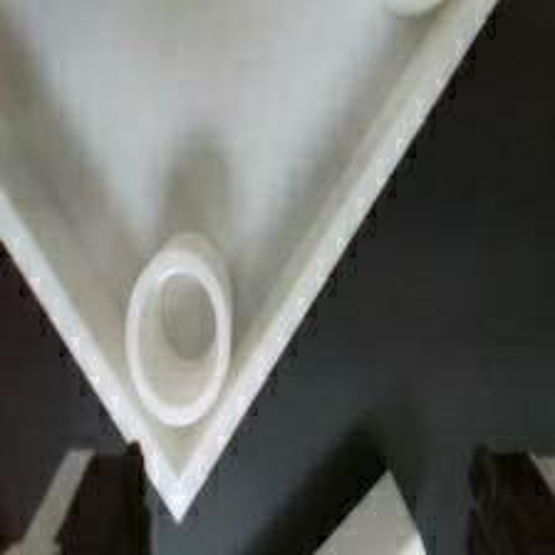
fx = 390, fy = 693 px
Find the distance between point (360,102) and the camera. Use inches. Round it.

6 in.

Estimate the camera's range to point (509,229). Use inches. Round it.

6 in.

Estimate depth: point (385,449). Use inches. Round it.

7 in.

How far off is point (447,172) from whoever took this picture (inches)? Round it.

6 in.

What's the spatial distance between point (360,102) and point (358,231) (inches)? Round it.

1 in.

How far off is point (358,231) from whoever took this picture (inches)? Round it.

6 in.

